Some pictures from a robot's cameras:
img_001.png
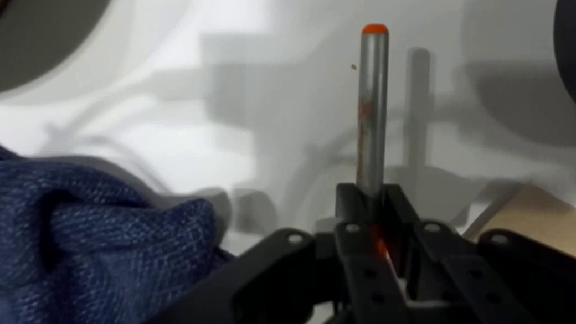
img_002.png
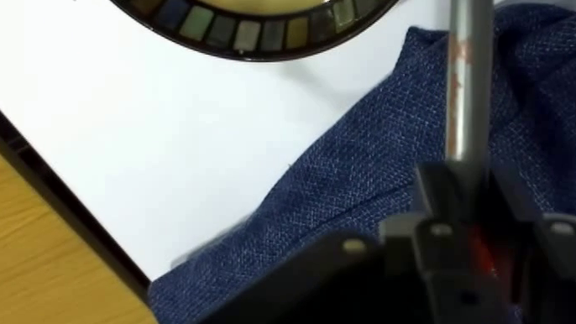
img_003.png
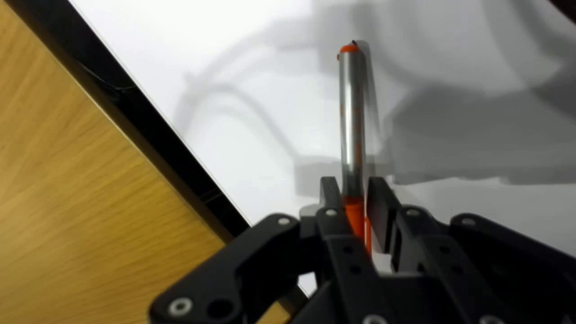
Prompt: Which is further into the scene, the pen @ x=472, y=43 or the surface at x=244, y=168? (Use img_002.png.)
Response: the surface at x=244, y=168

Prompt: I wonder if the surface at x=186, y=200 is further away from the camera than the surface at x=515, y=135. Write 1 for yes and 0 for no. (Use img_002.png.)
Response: 1

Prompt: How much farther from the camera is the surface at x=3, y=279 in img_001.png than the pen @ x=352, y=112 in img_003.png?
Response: 3.2 cm

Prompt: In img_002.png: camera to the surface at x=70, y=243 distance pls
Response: 53.3 cm

